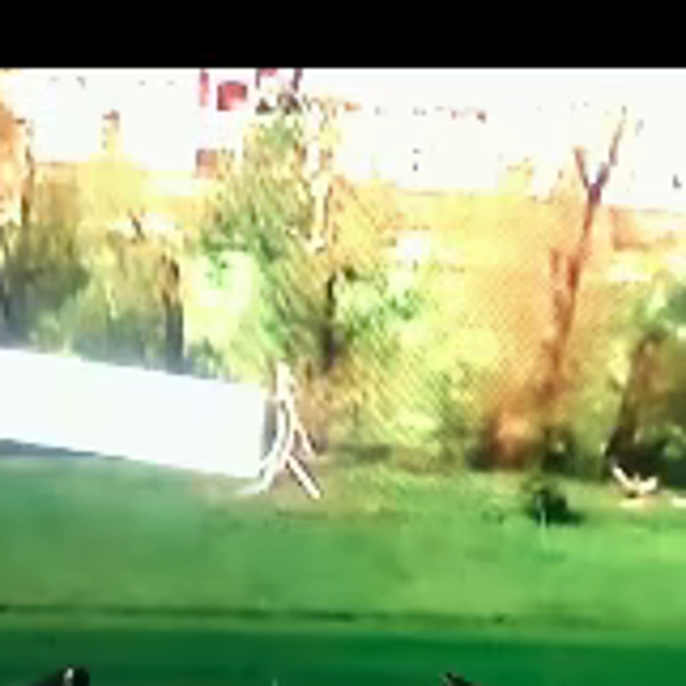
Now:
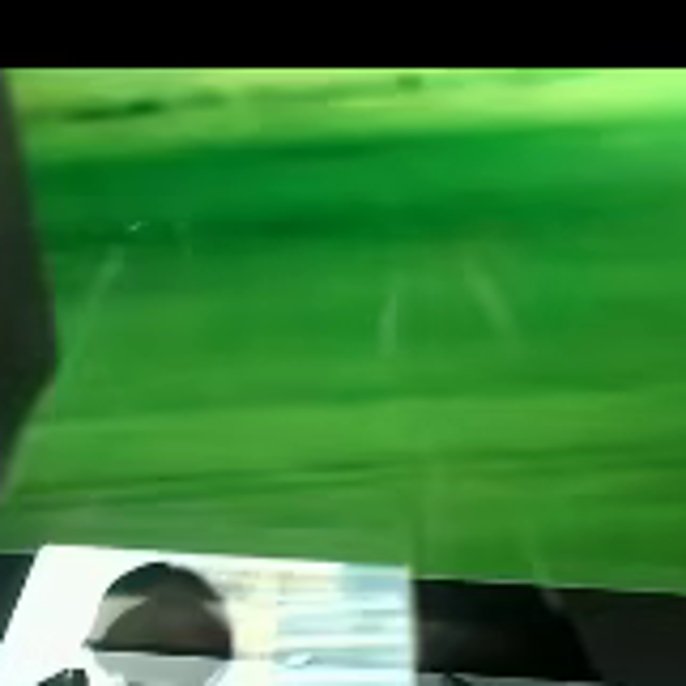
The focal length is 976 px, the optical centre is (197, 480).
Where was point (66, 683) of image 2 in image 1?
on the gripper
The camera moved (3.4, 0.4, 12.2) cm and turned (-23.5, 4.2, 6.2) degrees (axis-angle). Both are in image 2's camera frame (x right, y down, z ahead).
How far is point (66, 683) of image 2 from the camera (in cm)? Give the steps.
Same point in image 1: it moves with the camera, so can't triangulate
Depth ≈ 18.2 cm
